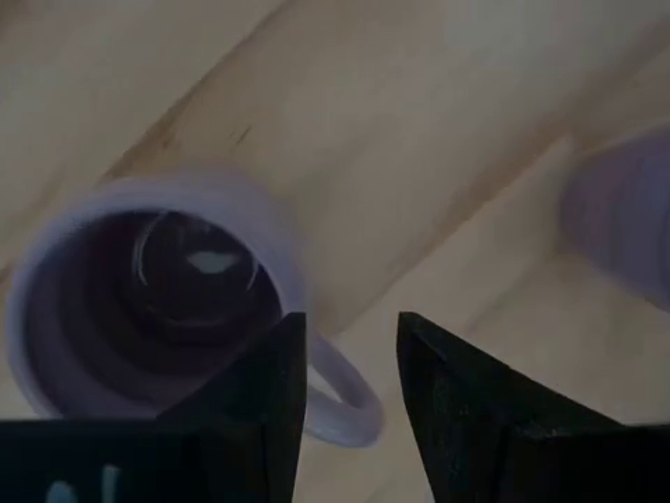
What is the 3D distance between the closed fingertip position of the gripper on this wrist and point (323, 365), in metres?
0.107

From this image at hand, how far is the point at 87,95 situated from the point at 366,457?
24.0cm

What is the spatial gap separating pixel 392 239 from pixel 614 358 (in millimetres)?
163

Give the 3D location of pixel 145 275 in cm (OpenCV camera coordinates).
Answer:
(-9.2, 1.2, 21.6)

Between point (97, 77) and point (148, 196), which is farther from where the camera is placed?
point (97, 77)

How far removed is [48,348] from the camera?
5.18 inches

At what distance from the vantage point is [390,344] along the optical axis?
0.251 metres

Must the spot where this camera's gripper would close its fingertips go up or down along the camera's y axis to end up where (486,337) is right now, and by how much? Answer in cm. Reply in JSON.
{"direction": "down", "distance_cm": 2.9}

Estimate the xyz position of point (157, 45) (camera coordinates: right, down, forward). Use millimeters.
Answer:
(-80, -92, 198)

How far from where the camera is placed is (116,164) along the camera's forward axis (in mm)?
206

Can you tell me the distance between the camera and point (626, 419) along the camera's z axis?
293mm

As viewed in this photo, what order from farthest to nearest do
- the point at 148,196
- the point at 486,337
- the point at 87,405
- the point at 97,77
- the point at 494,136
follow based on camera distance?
1. the point at 486,337
2. the point at 494,136
3. the point at 97,77
4. the point at 87,405
5. the point at 148,196

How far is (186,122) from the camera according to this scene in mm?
207

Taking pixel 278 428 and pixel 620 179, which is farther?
pixel 620 179

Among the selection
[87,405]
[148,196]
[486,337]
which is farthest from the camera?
[486,337]

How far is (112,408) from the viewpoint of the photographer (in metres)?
0.143

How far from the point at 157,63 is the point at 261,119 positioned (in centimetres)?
5.2

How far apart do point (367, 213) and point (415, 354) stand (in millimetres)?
148

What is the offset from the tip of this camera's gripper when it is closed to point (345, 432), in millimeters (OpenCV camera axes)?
(-2, 43, 47)

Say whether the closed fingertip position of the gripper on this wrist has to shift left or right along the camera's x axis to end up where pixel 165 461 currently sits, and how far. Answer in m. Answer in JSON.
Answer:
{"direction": "left", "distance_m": 0.018}

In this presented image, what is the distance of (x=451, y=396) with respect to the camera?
0.073m

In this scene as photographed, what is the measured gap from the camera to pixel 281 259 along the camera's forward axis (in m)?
0.131

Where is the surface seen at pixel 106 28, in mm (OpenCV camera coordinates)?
(-100, -98, 193)

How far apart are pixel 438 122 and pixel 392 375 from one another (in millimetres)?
138

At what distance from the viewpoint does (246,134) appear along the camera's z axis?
214mm

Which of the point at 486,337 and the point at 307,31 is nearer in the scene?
the point at 307,31

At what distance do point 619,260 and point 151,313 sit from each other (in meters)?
0.217
